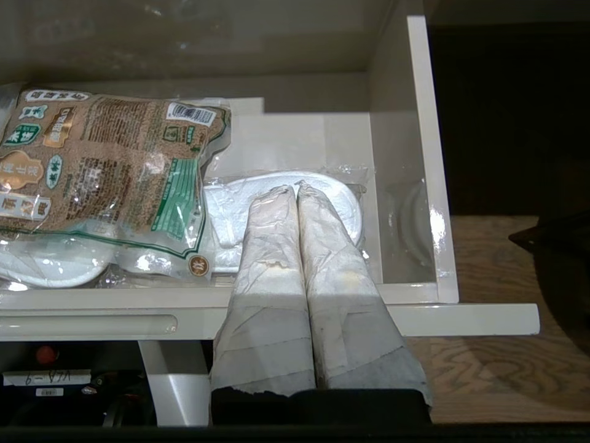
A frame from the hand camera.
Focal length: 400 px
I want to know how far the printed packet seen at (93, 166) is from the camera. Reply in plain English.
About 40.8 cm from the camera.

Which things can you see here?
An open drawer, a printed packet, white plastic-wrapped items, two gripper fingers, a small red ball-like object and a wooden floor.

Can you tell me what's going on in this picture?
A gripper with tape-wrapped fingers reaches into an open drawer that holds a printed packet and white items in clear plastic.

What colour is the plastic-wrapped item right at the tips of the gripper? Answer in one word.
White

